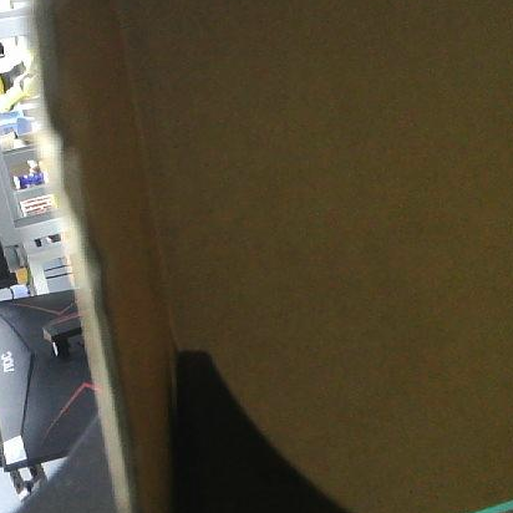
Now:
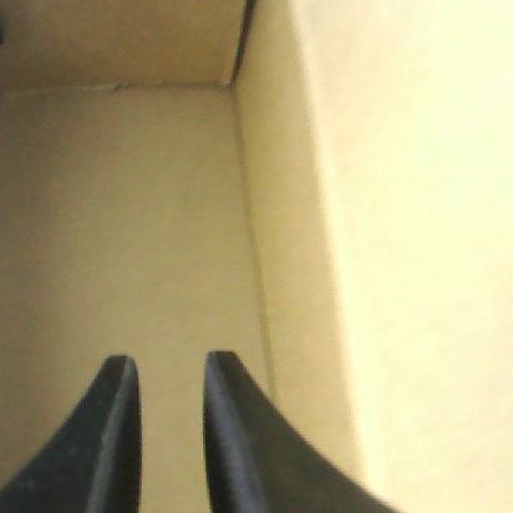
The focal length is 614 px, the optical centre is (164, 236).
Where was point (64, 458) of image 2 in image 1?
on the gripper
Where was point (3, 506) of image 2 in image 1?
on the gripper
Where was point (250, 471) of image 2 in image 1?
on the gripper
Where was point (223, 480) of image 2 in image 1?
on the gripper
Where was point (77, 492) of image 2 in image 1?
on the gripper
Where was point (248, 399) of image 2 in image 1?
on the gripper
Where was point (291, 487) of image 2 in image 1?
on the gripper
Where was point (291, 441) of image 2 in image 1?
on the gripper
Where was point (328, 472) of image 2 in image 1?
on the gripper
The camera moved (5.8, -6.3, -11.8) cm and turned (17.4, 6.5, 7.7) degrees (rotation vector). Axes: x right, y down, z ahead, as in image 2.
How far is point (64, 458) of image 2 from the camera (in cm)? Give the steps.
Same point in image 1: it moves with the camera, so can't triangulate
Estimated depth: about 8.1 cm
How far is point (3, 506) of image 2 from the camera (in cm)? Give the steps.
Same point in image 1: it moves with the camera, so can't triangulate
Estimated depth: about 7.0 cm
